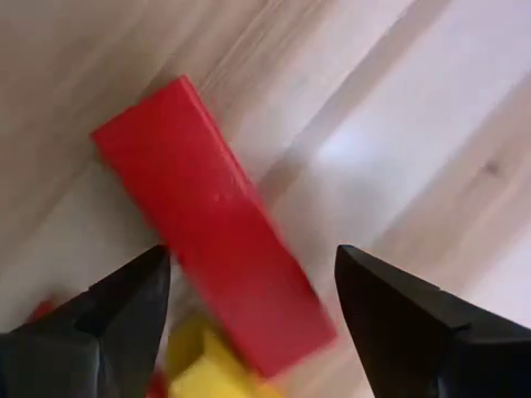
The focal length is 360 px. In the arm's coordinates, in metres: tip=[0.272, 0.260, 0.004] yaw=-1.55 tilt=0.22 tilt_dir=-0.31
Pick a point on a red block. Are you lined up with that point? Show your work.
Red block: at (210, 289)
Where the gripper would land: (252, 261)
Offset right in the image ≈ -0.012 m
Offset up in the image ≈ -0.006 m
Image right, in the arm's axes = (cos(yaw), sin(yaw)) = (cos(-1.55), sin(-1.55)) = (0.021, -1.000)
Image up, in the arm's axes = (-sin(yaw), cos(yaw)) = (1.000, 0.021)
Move = offset right * image right + offset up * image up = -0.012 * (0.021, -1.000) + (-0.006) * (1.000, 0.021) = (-0.006, 0.012) m
Target = tip + move = (0.272, 0.260) + (-0.006, 0.012) = (0.266, 0.272) m
Length of the move = sqrt((-0.006)^2 + 0.012^2) = 0.013 m
Lined up (within 0.02 m)? 0.013 < 0.02, so yes
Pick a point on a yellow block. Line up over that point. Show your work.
Yellow block: at (212, 365)
Where the gripper would land: (252, 261)
Offset right in the image ≈ -0.013 m
Offset up in the image ≈ -0.025 m
Image right, in the arm's axes = (cos(yaw), sin(yaw)) = (cos(-1.55), sin(-1.55)) = (0.021, -1.000)
Image up, in the arm's axes = (-sin(yaw), cos(yaw)) = (1.000, 0.021)
Move = offset right * image right + offset up * image up = -0.013 * (0.021, -1.000) + (-0.025) * (1.000, 0.021) = (-0.025, 0.012) m
Target = tip + move = (0.272, 0.260) + (-0.025, 0.012) = (0.247, 0.272) m
Length of the move = sqrt((-0.025)^2 + 0.012^2) = 0.028 m
Lined up to begin with (within 0.02 m)? 0.028 >= 0.02, so no
